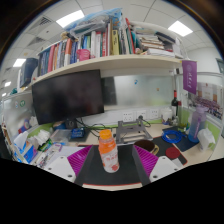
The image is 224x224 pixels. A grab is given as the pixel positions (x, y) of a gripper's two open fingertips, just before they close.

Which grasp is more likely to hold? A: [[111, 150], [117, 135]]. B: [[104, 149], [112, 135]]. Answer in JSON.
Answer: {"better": "B", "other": "slips"}

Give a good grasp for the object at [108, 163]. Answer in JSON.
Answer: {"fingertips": [[98, 138], [117, 142]]}

